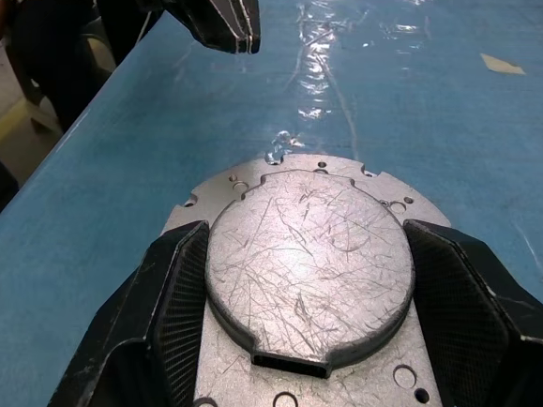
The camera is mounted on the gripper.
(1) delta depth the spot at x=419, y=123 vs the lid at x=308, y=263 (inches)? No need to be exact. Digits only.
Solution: 5
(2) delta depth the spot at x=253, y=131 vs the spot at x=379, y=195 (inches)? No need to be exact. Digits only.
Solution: 4
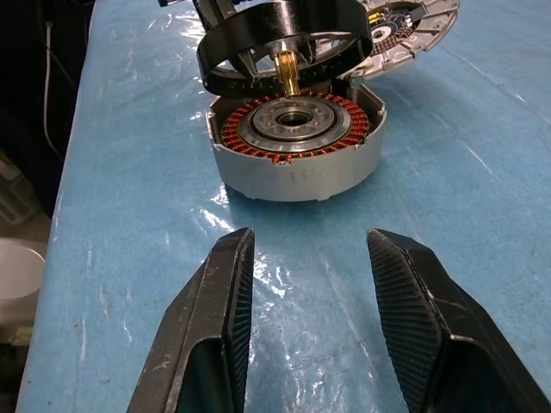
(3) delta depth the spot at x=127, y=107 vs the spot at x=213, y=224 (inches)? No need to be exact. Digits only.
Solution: 3
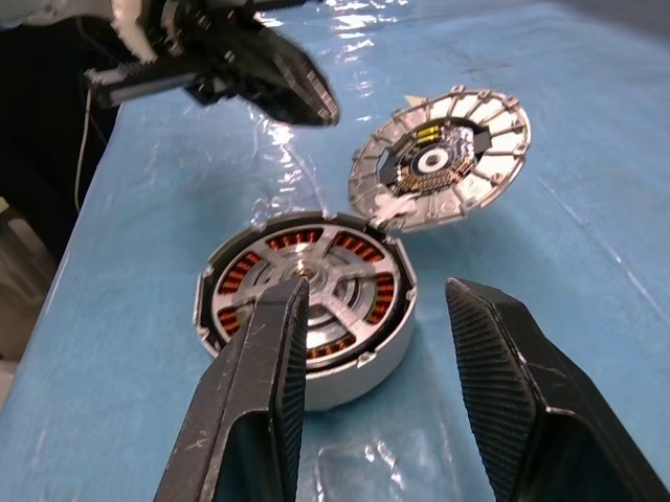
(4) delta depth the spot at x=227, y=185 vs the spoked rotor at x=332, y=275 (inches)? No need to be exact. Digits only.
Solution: 4
